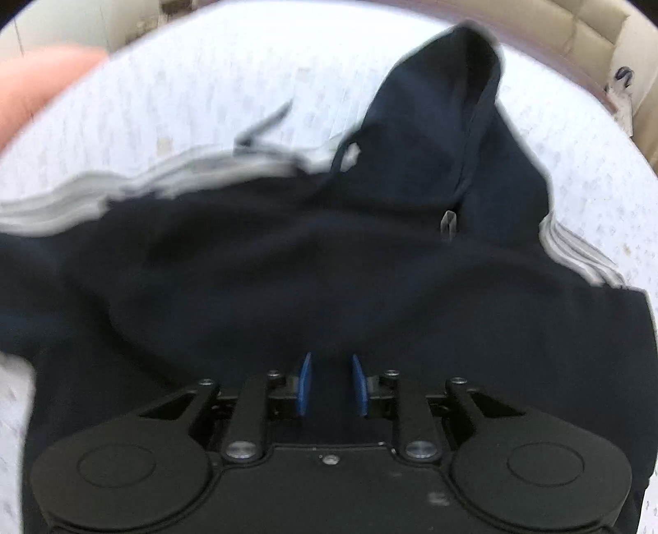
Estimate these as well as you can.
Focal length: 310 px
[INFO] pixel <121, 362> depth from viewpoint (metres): 0.149
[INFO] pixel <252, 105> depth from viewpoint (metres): 0.319
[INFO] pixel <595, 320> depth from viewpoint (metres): 0.207
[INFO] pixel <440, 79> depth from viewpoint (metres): 0.313
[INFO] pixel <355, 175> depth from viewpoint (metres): 0.230
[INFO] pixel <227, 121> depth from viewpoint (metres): 0.298
